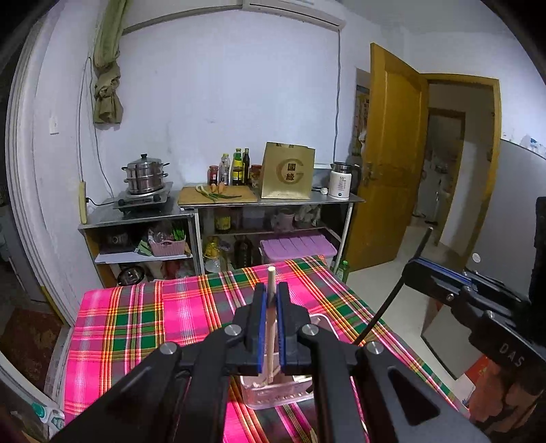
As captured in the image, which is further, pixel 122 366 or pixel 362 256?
pixel 362 256

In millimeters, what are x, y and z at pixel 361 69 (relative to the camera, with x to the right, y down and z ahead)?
(812, -1466, 1303)

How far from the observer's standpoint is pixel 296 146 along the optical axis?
1.08m

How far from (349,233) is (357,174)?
0.48 m

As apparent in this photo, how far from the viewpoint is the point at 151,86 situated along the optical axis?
3.261 feet

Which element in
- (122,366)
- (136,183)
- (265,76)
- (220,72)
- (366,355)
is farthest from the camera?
(265,76)

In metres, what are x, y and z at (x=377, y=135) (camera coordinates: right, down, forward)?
(0.776, -0.716, 1.249)

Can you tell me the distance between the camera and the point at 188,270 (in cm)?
131.0

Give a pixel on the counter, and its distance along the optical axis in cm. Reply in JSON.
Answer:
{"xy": [136, 327], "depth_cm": 38.7}

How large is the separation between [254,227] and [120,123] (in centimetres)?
129.0

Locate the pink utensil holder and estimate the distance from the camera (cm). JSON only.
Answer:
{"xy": [273, 395], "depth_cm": 25.3}

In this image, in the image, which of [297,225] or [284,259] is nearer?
[284,259]

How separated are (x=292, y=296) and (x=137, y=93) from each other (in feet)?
5.11

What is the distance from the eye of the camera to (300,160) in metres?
1.11

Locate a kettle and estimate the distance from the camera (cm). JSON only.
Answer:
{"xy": [340, 184], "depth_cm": 125.7}

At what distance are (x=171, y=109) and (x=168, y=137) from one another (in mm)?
203

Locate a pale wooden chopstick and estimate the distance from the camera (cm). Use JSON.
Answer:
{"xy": [271, 296], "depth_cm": 11.6}

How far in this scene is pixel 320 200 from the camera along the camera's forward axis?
4.149ft

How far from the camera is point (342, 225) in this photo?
4.963ft

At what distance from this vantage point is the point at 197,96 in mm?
1147

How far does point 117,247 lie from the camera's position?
1066 mm

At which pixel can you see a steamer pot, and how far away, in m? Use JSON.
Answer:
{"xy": [146, 173], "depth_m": 1.009}
